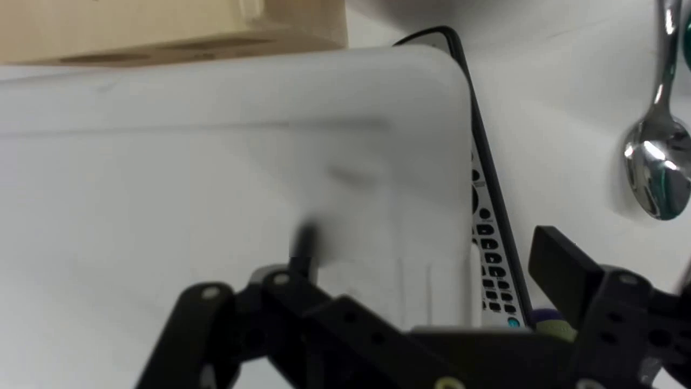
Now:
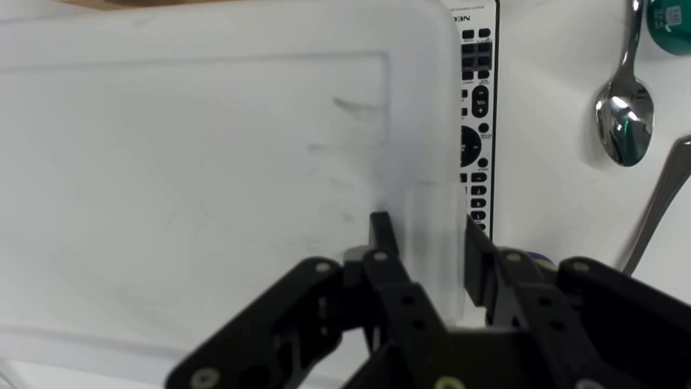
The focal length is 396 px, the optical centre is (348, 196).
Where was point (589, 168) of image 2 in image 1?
[620, 217]
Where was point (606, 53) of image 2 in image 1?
[635, 89]
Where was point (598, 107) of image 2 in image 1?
[627, 154]
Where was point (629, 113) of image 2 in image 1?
[666, 162]
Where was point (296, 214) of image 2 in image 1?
hidden
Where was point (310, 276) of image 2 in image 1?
on the gripper
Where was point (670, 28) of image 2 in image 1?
out of view
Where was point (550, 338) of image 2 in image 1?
on the gripper
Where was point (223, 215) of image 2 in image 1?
hidden
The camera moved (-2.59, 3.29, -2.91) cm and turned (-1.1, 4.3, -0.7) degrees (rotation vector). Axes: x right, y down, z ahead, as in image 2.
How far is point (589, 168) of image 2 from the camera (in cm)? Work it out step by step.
In image 1: (620, 217)
Lens distortion: small
With the camera's turn undone = (620, 217) rotated by (1.1, -4.3, 0.7) degrees = (578, 212)
Shift in y = 212 - 168 = 44 px
Pixels from centre = 212 - 196 = 16 px
Depth = (focal length * move down - pixels from centre * move ahead) / shift = (396 * 3.29 - 16 * (-2.91)) / 44 = (1302.84 - (-46.56)) / 44 = 1349.4 / 44 = 30.7 cm
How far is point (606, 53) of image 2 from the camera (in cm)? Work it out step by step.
In image 1: (635, 89)
Lens distortion: small
With the camera's turn undone = (635, 89) rotated by (1.1, -4.3, 0.7) degrees = (594, 89)
Shift in y = 89 - 53 = 36 px
Pixels from centre = 89 - 196 = -107 px
Depth = (focal length * move down - pixels from centre * move ahead) / shift = (396 * 3.29 - (-107) * (-2.91)) / 36 = (1302.84 - 311.37) / 36 = 991.47 / 36 = 27.5 cm
